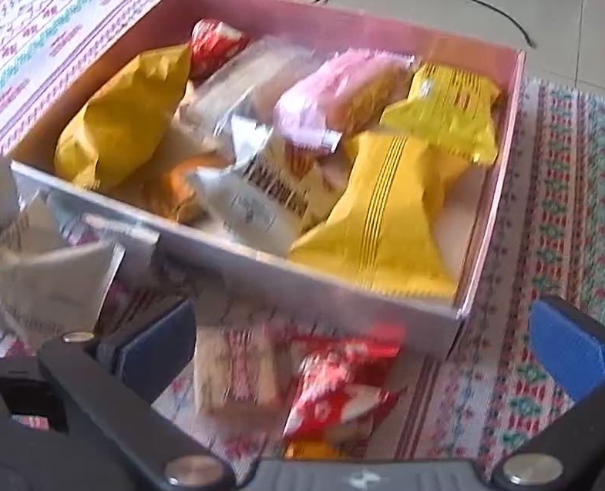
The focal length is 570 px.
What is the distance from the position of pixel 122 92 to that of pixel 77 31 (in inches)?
6.82

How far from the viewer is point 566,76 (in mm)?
867

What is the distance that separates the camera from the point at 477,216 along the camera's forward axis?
304mm

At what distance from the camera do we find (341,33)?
14.39 inches

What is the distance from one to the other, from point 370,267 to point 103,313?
138 millimetres

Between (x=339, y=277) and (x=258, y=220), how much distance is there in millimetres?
46

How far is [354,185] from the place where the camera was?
0.856ft

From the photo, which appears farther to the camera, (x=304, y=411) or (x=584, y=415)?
(x=304, y=411)

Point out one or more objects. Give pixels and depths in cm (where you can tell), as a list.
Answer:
- red packet (337, 380): 22.2 cm
- biscuit packet (236, 364): 24.1 cm
- pink box (491, 187)

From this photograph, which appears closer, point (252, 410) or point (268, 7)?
point (252, 410)

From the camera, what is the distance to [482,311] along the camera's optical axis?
0.275 meters

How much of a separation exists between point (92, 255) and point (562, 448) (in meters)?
0.221

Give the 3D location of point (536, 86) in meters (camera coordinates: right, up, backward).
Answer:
(0.164, 0.110, -0.369)

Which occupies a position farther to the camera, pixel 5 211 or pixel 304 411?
pixel 5 211

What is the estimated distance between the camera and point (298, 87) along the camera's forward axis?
322 mm

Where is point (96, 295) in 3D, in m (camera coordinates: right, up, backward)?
(-0.092, -0.024, -0.247)

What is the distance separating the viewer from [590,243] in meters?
0.294

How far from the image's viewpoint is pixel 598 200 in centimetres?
31.1
